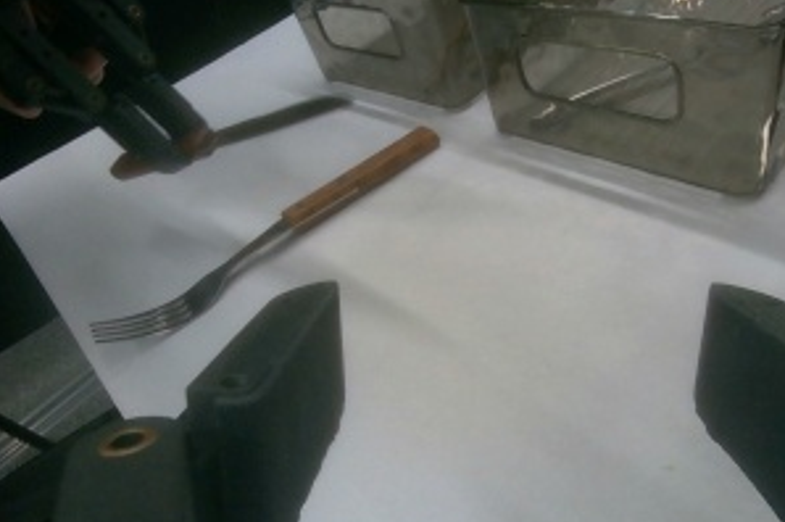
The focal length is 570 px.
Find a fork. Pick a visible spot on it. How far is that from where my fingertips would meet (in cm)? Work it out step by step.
Where the fingertips would meet: at (513, 312), depth ≈ 11.2 cm
Fork: at (159, 320), depth ≈ 28.3 cm
Ahead = object depth - fingertip depth = 28.3 - 11.2 = 17.1 cm
Right of the fingertips ≈ -16.2 cm
Down from the fingertips ≈ 1.4 cm
Total distance = sqrt(ahead^2 + right^2 + down^2) = sqrt(17.1^2 + (-16.2)^2 + 1.4^2) = 23.6 cm
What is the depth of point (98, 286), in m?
0.320
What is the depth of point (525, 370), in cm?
21.3
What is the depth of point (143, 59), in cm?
27.4
